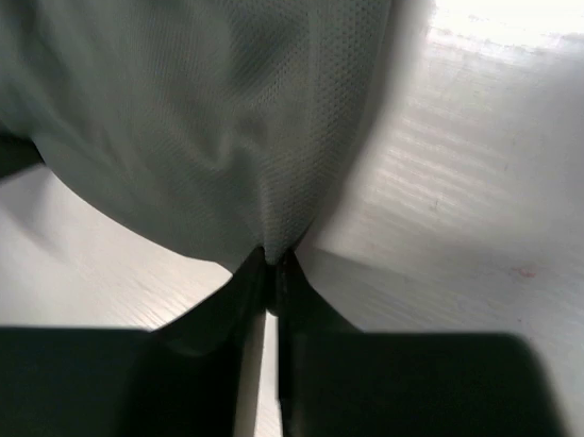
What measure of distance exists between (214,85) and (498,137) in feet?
0.299

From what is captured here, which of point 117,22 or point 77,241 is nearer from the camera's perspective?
point 117,22

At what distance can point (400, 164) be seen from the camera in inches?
4.75

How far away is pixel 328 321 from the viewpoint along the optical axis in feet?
0.272

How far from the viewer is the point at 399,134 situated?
118 mm

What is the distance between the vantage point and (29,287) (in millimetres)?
282

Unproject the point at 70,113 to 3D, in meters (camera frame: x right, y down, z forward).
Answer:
(-0.101, -0.048, 0.188)

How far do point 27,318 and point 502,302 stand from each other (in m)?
0.313

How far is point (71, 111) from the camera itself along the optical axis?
188 millimetres

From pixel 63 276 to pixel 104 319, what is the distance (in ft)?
0.133

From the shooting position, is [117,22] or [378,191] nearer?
[378,191]

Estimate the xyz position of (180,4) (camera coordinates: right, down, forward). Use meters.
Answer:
(-0.038, -0.072, 0.139)

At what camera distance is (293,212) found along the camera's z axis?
5.31 inches

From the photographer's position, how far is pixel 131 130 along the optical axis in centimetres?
17.0

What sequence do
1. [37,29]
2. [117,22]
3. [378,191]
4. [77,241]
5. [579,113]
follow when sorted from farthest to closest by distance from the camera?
[77,241], [37,29], [117,22], [378,191], [579,113]

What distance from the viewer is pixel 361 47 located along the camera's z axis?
0.111 m

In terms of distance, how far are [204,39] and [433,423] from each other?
0.137 meters

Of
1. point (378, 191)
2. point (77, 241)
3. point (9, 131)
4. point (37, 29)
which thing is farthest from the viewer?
point (77, 241)

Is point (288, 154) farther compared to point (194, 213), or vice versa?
point (194, 213)

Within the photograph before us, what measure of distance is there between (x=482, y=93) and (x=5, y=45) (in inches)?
8.20

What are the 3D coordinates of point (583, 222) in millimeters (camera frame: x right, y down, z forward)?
(71, 1, 101)

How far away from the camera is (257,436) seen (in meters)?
0.093

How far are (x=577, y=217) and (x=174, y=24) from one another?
13.6 cm
